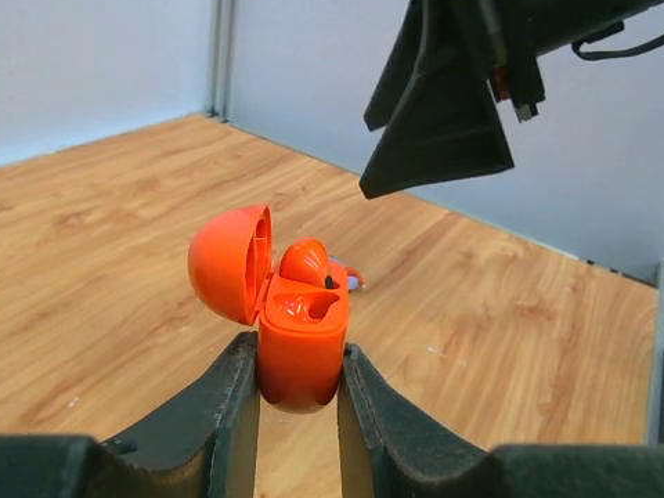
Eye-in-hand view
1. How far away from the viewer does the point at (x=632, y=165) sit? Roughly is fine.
70 cm
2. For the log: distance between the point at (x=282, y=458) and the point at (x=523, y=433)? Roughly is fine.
19 cm
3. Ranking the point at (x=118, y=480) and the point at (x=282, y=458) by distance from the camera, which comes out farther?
the point at (x=282, y=458)
